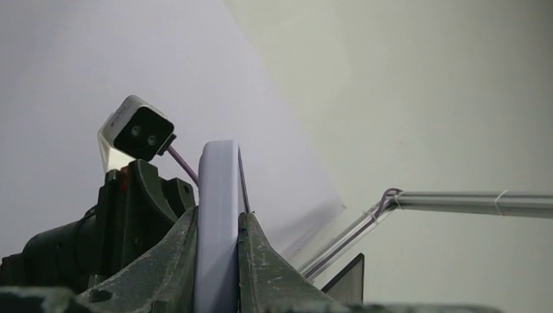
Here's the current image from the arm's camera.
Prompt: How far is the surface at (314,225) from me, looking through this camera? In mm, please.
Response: About 1042 mm.

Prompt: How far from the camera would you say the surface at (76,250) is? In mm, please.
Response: About 302 mm.

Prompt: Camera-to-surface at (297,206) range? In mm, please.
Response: About 1021 mm.

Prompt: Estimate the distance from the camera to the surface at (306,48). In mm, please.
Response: About 1077 mm.

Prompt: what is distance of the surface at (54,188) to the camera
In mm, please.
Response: About 783 mm.

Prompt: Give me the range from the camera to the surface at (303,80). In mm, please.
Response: About 1069 mm.

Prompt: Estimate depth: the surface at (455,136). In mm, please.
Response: About 1279 mm.

